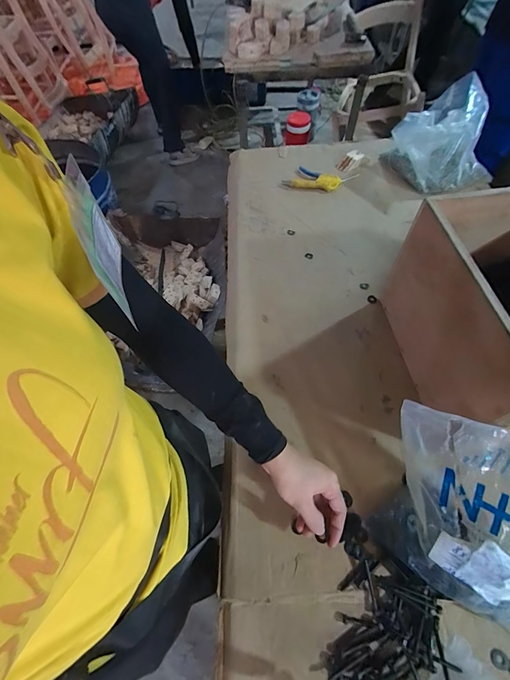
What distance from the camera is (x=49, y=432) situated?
173 millimetres

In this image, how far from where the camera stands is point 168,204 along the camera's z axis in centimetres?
175.3

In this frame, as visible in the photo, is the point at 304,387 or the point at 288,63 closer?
the point at 304,387

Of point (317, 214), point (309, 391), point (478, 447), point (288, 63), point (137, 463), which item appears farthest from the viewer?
point (288, 63)

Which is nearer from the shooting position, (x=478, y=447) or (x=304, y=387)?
(x=478, y=447)

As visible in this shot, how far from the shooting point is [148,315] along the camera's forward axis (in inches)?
14.90

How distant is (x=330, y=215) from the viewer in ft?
2.68

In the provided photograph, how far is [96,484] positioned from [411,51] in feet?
9.16

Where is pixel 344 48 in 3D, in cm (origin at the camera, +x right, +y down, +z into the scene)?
(36.6, -119.4, 134.0)

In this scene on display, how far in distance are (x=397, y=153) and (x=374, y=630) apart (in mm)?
982

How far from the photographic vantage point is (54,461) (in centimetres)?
17.5

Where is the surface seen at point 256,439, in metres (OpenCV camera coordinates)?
(0.001, 0.121, 0.399)

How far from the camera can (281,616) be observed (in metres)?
0.42

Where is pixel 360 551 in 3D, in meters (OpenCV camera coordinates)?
(0.146, 0.294, 0.455)

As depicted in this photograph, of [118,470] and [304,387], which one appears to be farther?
[304,387]

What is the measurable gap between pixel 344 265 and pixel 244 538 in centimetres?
56.0

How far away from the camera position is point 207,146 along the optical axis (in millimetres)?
2468

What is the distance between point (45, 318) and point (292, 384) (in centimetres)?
45.3

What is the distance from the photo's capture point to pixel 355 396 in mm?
576

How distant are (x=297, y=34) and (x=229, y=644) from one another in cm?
207.4

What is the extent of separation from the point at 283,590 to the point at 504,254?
25.20 inches

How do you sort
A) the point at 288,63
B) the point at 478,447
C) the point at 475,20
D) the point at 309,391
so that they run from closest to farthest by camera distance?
the point at 478,447 < the point at 309,391 < the point at 288,63 < the point at 475,20

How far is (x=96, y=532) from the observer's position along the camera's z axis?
22.2 centimetres
